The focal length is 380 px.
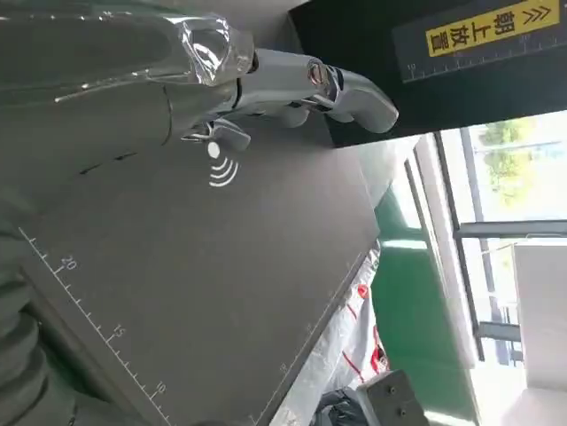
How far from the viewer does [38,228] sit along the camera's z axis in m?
0.187

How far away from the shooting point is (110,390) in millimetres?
212

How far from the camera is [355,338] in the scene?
44.6cm

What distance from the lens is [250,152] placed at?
321 mm

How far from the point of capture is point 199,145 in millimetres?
277
